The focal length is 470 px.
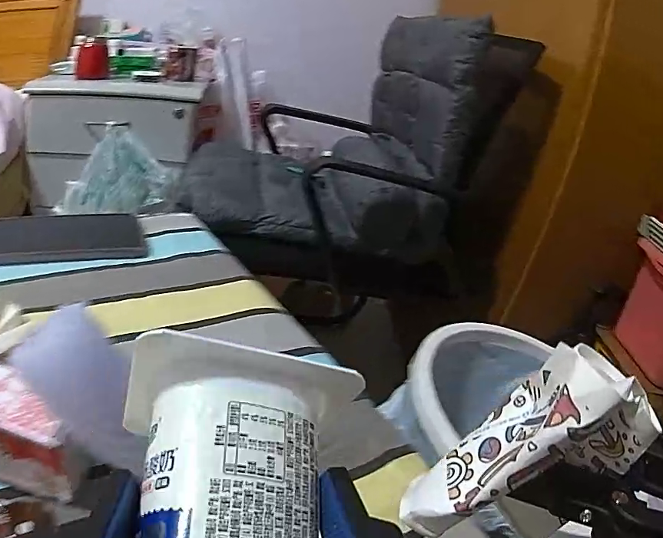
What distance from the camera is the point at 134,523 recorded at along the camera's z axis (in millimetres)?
88

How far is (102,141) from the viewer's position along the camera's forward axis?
2.900 ft

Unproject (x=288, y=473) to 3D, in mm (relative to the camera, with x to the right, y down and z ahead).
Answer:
(-9, 46, 100)

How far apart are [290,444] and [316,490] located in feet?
0.044

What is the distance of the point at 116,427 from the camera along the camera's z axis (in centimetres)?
16.2

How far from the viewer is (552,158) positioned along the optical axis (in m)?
0.742

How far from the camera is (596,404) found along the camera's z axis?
4.31 inches

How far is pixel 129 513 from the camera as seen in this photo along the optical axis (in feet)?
0.285

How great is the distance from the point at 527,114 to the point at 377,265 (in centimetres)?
41.5

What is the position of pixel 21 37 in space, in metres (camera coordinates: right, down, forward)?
(-0.829, -0.734, 1.043)

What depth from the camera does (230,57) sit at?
3.765 ft

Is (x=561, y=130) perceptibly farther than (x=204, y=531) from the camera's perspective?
Yes

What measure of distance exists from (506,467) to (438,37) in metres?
0.731

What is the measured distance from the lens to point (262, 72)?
1.278 m

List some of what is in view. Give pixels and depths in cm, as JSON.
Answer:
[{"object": "yogurt cup", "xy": [233, 483], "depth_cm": 9.3}]

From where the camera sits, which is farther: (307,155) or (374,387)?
(307,155)

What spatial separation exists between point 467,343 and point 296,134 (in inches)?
41.52

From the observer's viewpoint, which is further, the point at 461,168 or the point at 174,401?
the point at 461,168
